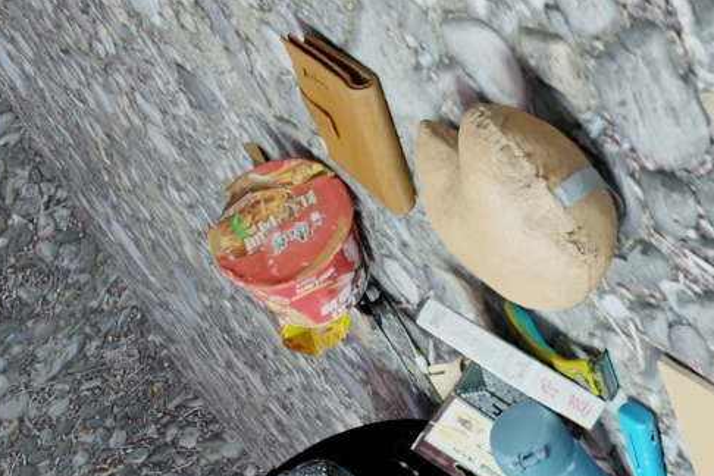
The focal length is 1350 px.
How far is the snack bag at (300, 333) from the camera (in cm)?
140.0
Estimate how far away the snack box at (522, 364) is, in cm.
106.7
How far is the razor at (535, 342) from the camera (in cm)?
101.4
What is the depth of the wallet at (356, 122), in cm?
105.0
